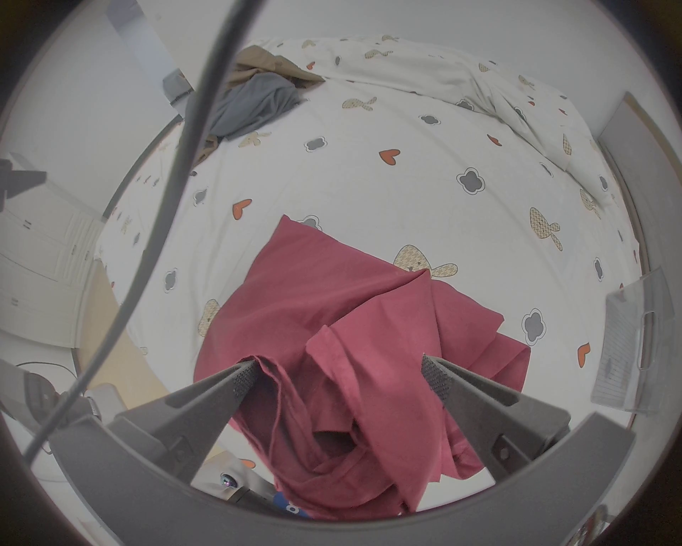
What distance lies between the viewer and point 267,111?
1.115ft

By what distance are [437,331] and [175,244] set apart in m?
0.454

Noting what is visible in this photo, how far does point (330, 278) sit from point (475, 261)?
19.0 cm

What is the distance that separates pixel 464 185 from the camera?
241 mm

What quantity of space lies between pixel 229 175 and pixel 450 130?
46.4cm

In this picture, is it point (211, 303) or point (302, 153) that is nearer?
point (211, 303)

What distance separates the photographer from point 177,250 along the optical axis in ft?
0.941

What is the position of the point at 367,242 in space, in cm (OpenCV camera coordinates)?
(3.5, -4.1, 23.6)

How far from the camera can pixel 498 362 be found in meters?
0.131

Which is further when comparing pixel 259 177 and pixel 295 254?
pixel 259 177

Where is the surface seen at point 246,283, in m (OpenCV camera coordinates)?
(-0.107, 0.011, 0.196)

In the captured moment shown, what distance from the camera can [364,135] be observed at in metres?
0.300

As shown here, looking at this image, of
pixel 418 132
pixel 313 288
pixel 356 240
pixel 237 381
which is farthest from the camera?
pixel 418 132

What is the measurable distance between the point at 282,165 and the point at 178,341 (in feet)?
1.172

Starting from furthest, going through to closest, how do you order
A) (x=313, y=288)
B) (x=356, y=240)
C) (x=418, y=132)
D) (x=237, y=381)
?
(x=418, y=132), (x=356, y=240), (x=313, y=288), (x=237, y=381)

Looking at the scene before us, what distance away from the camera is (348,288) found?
15.8 centimetres

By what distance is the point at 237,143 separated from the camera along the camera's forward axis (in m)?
0.361

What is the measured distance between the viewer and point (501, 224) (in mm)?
215

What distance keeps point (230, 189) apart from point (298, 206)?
0.167 metres

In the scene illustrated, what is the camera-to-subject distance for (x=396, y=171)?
0.868 ft

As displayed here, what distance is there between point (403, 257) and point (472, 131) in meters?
0.347

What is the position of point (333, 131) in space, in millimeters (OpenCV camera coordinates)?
(-15, -286, 316)

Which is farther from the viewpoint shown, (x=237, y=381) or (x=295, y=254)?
(x=295, y=254)
